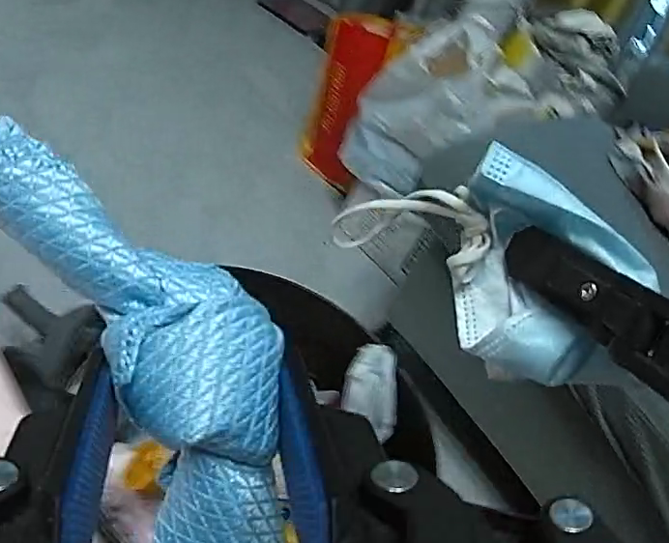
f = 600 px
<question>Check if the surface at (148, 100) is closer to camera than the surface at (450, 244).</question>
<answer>no</answer>
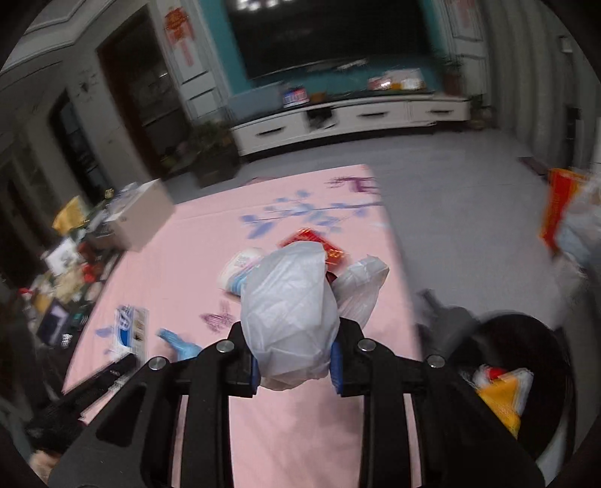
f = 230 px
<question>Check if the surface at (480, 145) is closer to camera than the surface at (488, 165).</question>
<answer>no</answer>
